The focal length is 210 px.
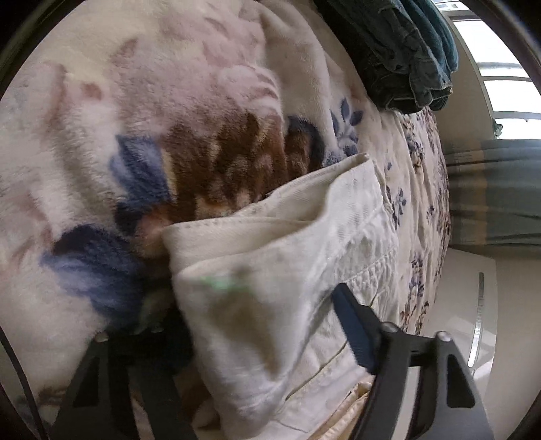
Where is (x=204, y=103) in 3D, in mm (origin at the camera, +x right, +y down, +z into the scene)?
(-36, -70, 96)

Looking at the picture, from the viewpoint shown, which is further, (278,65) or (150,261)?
(278,65)

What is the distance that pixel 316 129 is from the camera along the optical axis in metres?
0.15

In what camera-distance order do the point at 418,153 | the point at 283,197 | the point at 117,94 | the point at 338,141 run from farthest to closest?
the point at 418,153 > the point at 338,141 > the point at 283,197 > the point at 117,94

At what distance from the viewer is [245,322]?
83 mm

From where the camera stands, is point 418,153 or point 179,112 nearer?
point 179,112

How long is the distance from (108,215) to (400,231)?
0.37m

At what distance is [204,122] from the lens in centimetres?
9.8

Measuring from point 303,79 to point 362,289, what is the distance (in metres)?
0.17

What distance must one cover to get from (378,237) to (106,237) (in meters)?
0.18

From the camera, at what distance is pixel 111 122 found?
68mm

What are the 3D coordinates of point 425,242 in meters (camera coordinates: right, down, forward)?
(0.414, 0.030, 0.450)

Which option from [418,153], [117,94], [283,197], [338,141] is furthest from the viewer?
[418,153]

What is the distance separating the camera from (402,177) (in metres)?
0.31

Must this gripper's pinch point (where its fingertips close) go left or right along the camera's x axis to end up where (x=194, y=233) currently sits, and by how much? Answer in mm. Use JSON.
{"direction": "left", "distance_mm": 33}

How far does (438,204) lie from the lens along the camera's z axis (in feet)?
2.00

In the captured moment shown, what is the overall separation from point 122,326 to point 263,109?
0.15 m

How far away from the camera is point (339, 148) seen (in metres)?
0.18

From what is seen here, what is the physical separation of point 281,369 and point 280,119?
149 millimetres

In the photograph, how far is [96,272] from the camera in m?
0.07

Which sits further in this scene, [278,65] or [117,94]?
[278,65]

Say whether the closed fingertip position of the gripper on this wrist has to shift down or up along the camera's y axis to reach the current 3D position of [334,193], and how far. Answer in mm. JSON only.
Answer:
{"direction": "up", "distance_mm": 58}

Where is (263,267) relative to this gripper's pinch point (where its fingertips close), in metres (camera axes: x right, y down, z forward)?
(-0.003, -0.020, -0.045)

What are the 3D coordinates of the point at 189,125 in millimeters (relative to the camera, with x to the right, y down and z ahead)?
(-42, -55, 94)

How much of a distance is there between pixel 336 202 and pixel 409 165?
1.119 feet

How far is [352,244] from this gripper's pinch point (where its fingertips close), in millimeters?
63

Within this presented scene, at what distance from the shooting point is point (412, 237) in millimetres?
357
